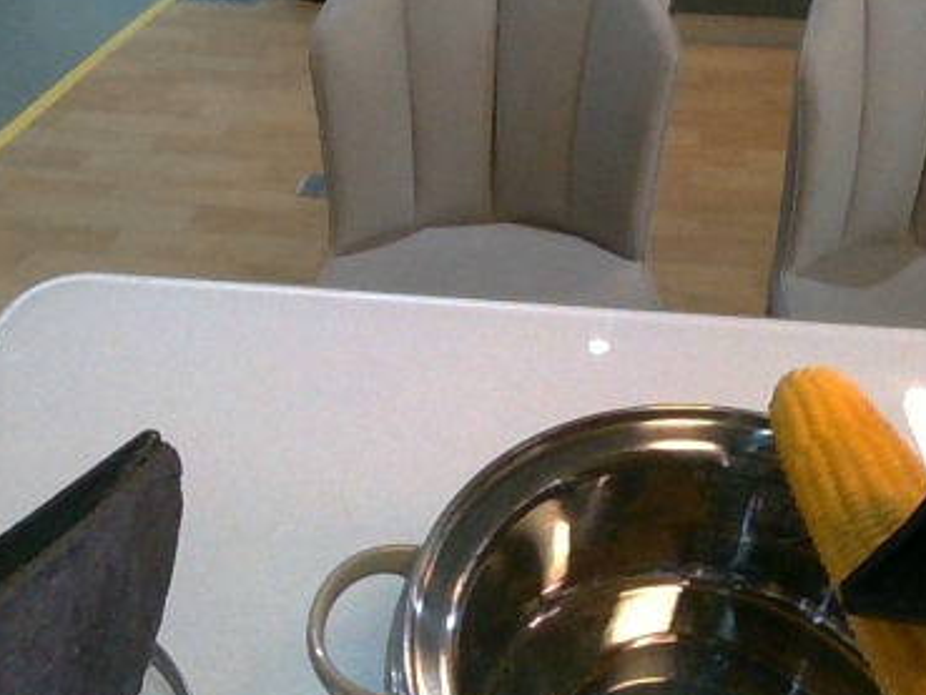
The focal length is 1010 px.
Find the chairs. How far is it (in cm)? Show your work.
Location: (500, 89)
Endpoints: (312, 75), (670, 102)
Size in pixels = √((670 − 312)² + (102 − 75)²) = 359 px
True size ≈ 47.2 cm
Depth = focal length × true size / size in pixels = 1010 × 47.2 / 359 = 132.8 cm
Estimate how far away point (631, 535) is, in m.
0.45
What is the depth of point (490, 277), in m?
1.38
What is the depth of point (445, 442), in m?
0.66
